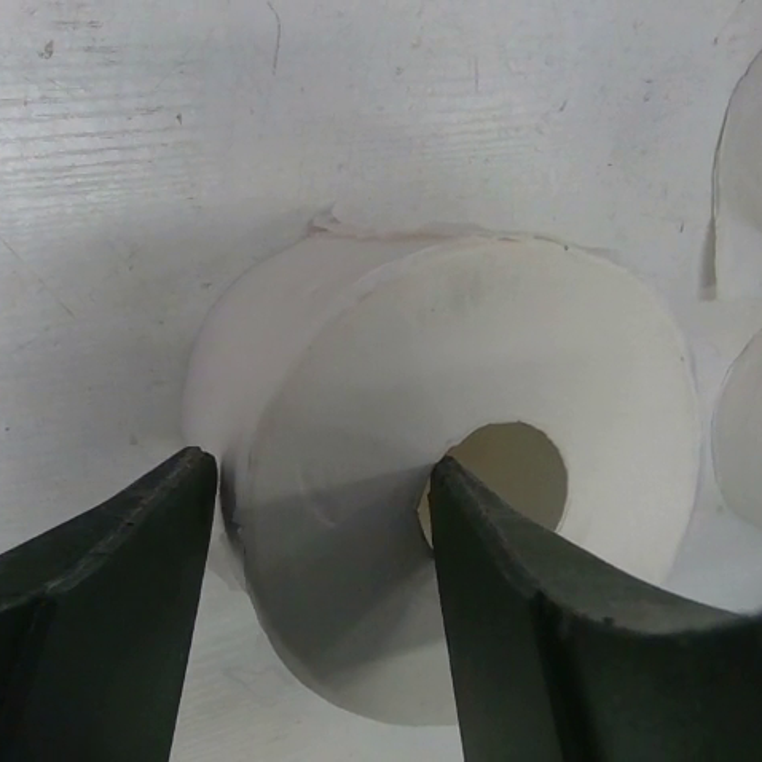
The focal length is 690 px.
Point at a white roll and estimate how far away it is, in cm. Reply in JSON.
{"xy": [386, 346], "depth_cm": 13.1}
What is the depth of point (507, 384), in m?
0.141
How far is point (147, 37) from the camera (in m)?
0.195
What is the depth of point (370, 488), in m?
0.136
